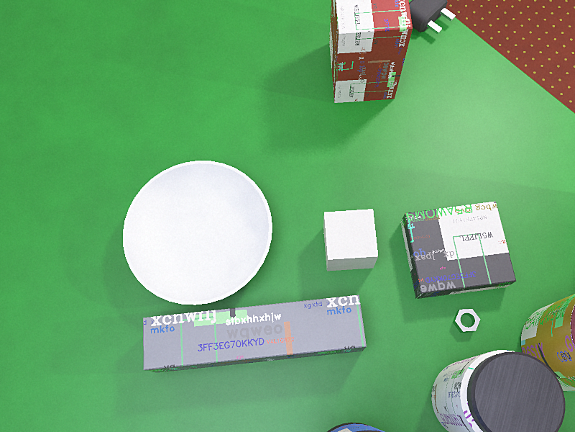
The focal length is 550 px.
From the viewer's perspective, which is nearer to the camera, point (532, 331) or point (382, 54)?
point (532, 331)

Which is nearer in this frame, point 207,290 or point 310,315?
point 310,315

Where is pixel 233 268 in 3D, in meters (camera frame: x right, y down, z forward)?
(-0.051, 0.049, 0.518)

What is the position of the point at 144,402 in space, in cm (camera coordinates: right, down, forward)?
(-12.7, 16.4, 49.0)

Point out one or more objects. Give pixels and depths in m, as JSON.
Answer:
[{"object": "bowl", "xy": [197, 232], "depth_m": 0.534}, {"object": "box", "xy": [253, 334], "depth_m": 0.463}]

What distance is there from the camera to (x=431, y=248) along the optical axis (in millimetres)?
493

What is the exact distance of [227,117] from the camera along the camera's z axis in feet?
1.894

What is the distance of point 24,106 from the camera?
59.3cm

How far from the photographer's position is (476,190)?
53.9cm

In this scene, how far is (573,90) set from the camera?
4.301 feet

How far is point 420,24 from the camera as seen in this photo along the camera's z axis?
1.907 ft

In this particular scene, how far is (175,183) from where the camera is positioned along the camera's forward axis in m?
0.536

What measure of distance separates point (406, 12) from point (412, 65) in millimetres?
121

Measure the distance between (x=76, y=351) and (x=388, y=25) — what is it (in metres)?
0.400

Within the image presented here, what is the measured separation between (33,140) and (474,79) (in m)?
0.464

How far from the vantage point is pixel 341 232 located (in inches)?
19.14

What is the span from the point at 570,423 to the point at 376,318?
0.595ft

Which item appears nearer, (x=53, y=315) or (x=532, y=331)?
(x=532, y=331)
